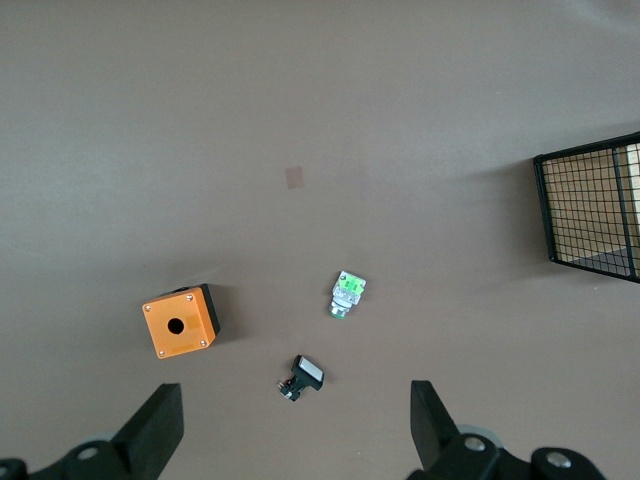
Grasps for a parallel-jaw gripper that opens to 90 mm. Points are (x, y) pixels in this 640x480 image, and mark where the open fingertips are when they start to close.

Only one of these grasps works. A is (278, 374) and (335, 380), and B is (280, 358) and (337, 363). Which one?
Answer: A

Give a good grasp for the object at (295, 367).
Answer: [[284, 369], [326, 387]]

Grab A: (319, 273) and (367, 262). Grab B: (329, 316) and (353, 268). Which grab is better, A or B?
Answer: B

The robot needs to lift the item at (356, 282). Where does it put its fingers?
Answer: [[326, 286], [362, 301]]

